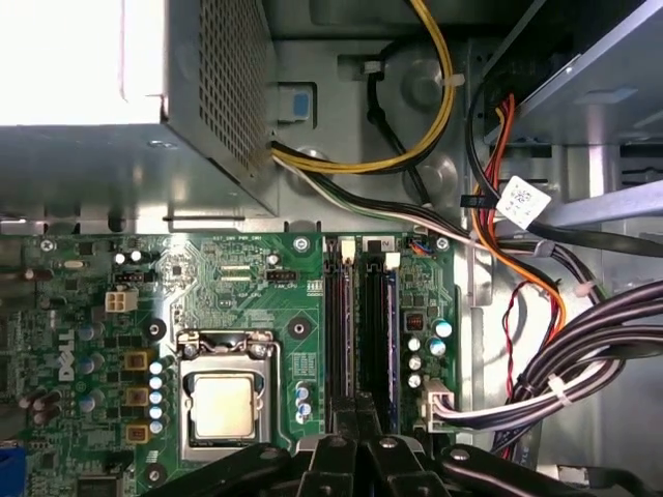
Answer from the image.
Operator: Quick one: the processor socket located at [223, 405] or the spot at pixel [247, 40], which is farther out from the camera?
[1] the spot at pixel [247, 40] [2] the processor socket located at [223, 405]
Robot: [2] the processor socket located at [223, 405]
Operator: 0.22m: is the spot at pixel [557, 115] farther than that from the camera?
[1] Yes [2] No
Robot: [2] No
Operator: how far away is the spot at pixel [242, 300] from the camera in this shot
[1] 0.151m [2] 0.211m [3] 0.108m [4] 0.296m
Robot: [2] 0.211m
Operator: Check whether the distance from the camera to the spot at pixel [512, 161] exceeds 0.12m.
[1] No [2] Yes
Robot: [2] Yes
